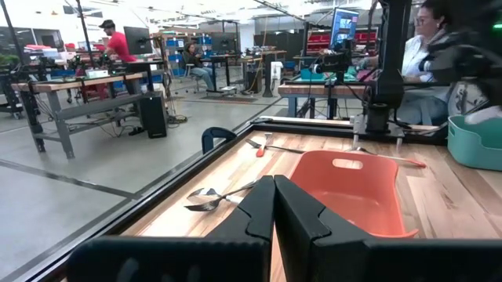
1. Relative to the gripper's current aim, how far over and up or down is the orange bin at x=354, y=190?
The offset is 16.1 centimeters to the right and 16.6 centimeters down.
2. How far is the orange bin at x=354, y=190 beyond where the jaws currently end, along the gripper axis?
27.8 centimeters along the approach axis.
